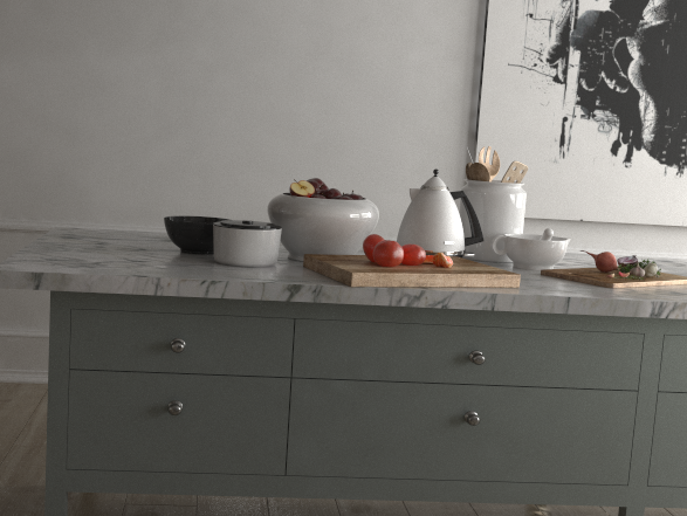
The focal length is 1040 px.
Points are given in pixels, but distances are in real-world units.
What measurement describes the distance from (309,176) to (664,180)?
1418 millimetres

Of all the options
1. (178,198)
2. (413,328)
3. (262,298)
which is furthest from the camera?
(178,198)

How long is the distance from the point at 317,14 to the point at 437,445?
2176 mm

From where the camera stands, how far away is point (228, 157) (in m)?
4.01

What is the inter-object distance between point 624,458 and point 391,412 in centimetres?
55

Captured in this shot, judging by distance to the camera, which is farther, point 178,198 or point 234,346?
point 178,198

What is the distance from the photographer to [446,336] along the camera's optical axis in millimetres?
2274

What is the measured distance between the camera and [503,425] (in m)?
2.32

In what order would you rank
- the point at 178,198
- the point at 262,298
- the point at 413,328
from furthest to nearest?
the point at 178,198, the point at 413,328, the point at 262,298

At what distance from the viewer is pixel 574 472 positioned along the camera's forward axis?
2.35 m

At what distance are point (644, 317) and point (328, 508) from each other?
106 centimetres

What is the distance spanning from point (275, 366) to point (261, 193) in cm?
188

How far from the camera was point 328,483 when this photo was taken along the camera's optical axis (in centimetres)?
228

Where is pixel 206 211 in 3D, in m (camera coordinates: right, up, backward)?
(-0.53, 0.18, -4.03)

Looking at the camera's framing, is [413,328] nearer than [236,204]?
Yes

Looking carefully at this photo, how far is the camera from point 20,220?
155 inches

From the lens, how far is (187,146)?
399cm

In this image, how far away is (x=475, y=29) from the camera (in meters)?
4.06

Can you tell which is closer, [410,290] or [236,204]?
[410,290]

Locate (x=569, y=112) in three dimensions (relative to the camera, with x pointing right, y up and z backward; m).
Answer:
(0.88, 0.57, -4.11)

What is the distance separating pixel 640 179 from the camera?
418cm

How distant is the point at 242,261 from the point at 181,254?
0.23 m

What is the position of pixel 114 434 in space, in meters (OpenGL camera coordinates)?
(-0.49, -0.38, -2.21)
